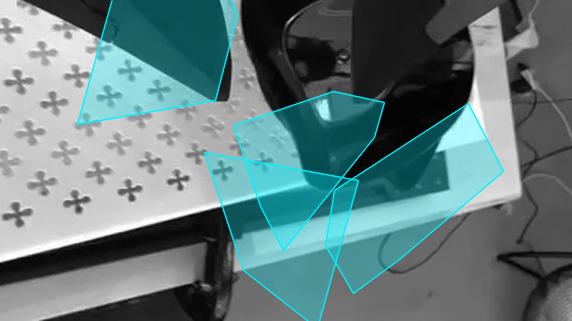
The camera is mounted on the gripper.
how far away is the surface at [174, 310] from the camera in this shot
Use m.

Looks like 0.63 m.

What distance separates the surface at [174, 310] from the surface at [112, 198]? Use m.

Around 0.53 m.

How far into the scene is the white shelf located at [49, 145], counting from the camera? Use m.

Somewhere near 0.14 m.

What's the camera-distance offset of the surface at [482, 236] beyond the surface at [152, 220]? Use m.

By about 1.35 m.

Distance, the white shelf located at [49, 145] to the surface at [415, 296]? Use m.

Somewhere around 1.40 m.

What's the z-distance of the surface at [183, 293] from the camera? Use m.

Roughly 0.31 m.

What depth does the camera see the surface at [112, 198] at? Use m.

About 0.15 m.

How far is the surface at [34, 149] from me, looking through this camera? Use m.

Depth: 0.14 m.

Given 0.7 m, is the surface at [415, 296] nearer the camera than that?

Nope.

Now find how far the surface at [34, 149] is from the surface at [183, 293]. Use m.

Roughly 0.19 m.

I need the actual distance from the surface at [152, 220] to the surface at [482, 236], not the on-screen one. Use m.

They're about 1.55 m apart.

